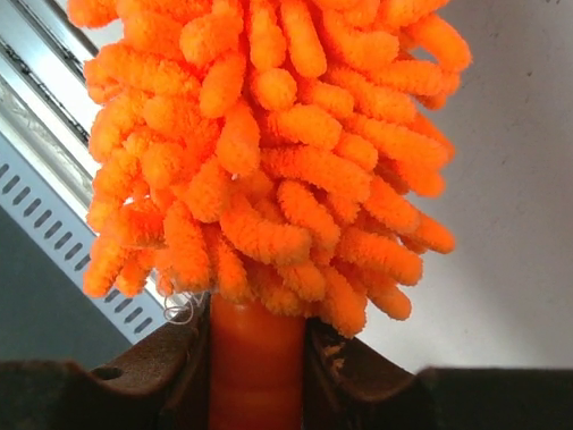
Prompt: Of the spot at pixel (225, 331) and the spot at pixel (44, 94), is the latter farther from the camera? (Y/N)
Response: Y

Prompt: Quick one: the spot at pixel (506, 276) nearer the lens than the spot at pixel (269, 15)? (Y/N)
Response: N

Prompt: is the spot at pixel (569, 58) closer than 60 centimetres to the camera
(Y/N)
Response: Y

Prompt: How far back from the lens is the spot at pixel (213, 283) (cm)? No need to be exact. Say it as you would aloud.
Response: nine centimetres

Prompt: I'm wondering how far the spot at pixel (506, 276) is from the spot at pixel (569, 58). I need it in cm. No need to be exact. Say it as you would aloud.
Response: fifteen centimetres

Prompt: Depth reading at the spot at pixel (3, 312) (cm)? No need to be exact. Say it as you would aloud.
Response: thirty-four centimetres

